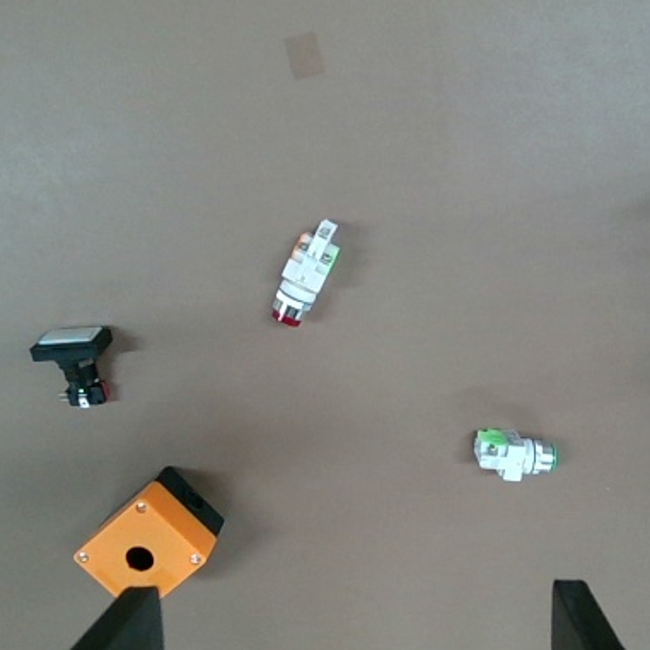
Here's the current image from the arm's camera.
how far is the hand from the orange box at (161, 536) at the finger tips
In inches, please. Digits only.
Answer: 15.2
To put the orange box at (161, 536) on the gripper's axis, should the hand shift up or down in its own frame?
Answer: down
